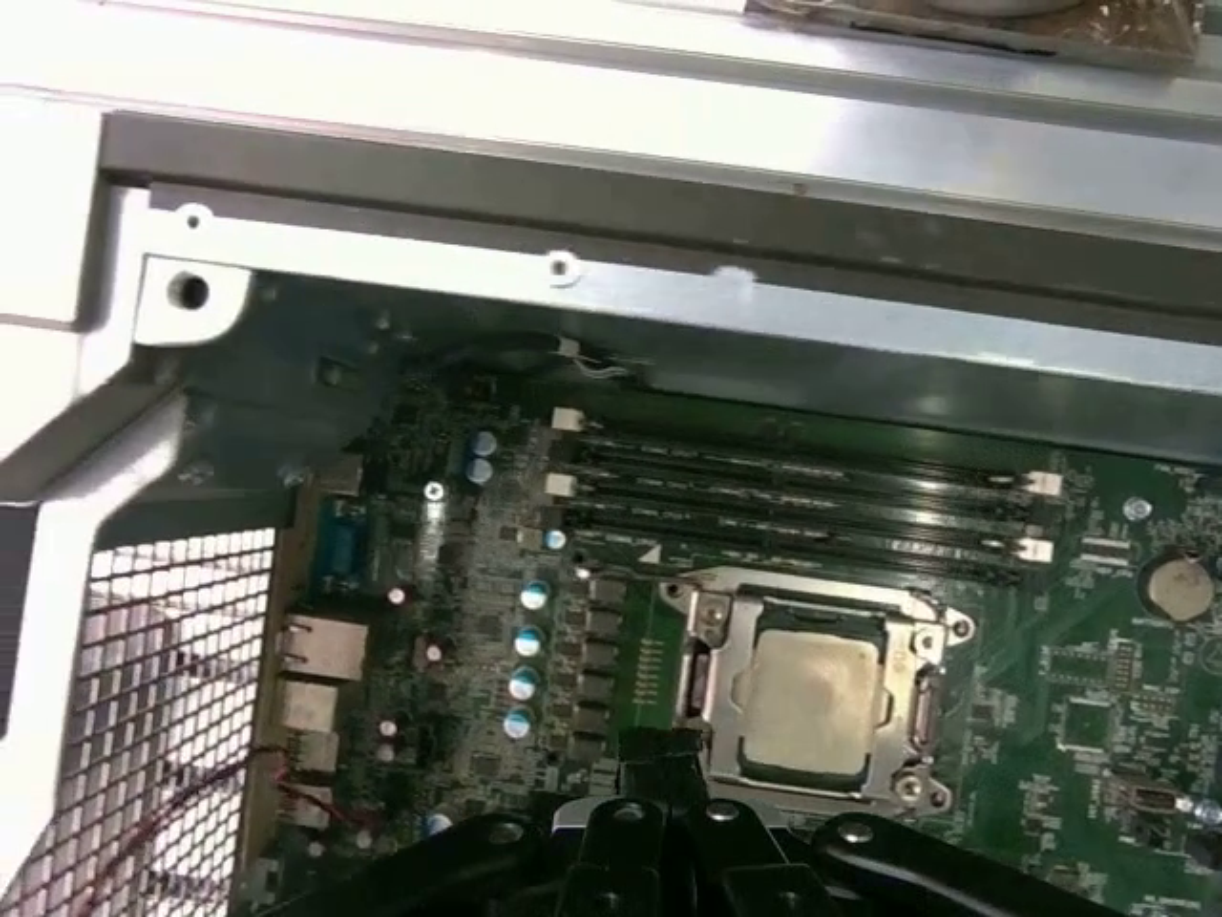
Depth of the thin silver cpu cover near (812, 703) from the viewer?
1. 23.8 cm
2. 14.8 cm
1.
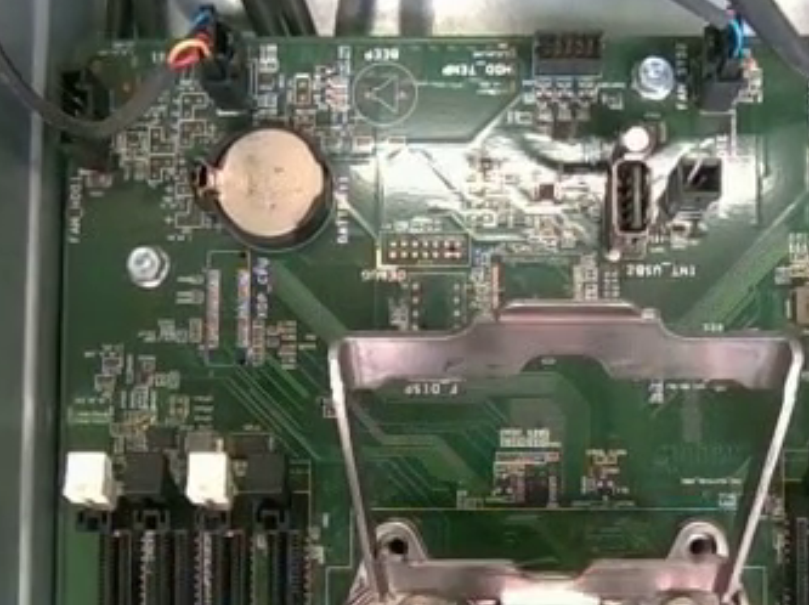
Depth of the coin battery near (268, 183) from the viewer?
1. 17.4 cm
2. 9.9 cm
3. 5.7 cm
1.
